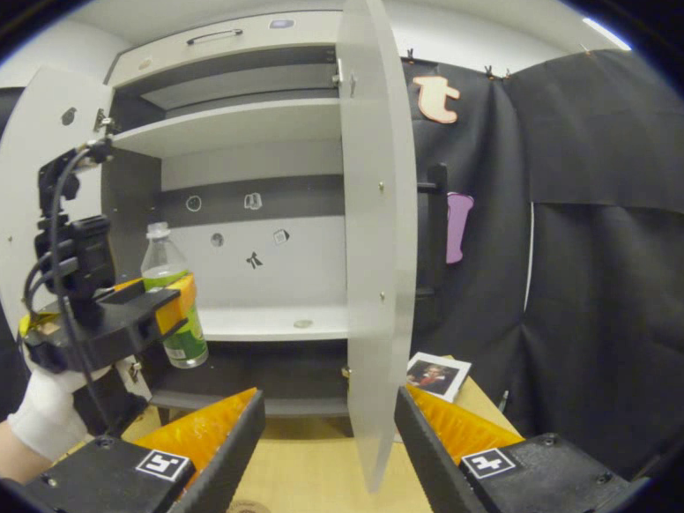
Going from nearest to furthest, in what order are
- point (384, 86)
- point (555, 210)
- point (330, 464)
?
point (384, 86), point (330, 464), point (555, 210)

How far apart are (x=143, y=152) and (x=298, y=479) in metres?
0.393

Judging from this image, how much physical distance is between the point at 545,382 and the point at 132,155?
712 millimetres

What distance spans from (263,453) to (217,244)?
253 mm

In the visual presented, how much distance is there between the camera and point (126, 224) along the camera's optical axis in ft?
0.671

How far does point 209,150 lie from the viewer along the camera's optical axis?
0.871 feet

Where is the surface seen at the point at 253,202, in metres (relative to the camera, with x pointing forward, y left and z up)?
(0.277, 0.090, 0.065)

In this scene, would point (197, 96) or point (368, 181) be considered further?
point (197, 96)

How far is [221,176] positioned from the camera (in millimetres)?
271

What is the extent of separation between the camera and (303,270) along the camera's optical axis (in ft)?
0.946

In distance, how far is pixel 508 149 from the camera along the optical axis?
38.7 centimetres

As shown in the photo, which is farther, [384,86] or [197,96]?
[197,96]

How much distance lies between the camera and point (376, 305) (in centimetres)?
10.6

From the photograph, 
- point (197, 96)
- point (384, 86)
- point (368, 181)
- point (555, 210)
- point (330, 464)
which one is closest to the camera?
point (384, 86)

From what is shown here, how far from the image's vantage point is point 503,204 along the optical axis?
15.83 inches

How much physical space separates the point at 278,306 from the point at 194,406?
0.140 meters

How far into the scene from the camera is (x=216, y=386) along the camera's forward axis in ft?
0.769

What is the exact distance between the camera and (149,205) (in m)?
0.245

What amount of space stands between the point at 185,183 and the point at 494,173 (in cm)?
44.4

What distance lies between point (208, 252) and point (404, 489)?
33.6cm

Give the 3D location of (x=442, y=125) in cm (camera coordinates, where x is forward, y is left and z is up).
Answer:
(38.7, -16.2, 24.1)

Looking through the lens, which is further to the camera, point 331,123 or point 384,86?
point 331,123

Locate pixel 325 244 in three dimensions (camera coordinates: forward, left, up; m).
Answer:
(0.286, 0.016, 0.014)
